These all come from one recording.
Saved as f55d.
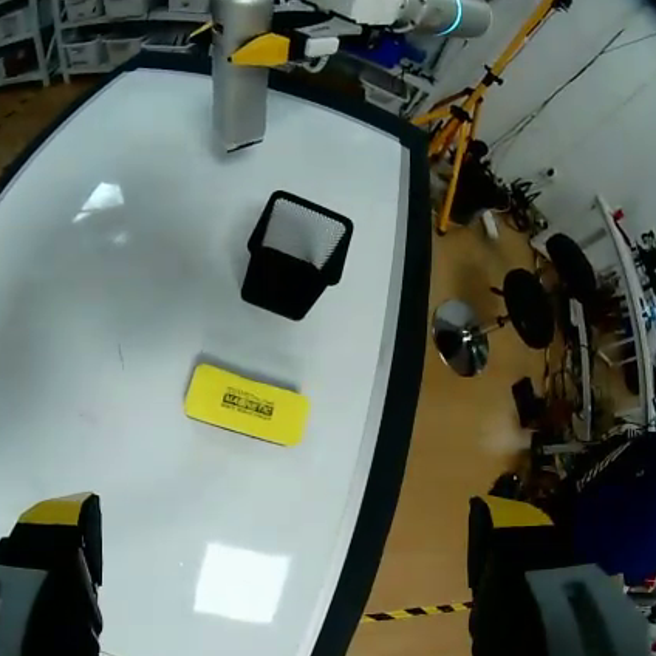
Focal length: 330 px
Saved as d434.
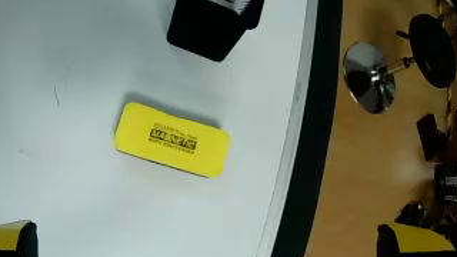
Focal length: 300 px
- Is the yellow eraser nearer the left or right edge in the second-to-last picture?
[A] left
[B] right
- A
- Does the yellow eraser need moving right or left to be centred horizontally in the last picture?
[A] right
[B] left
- A
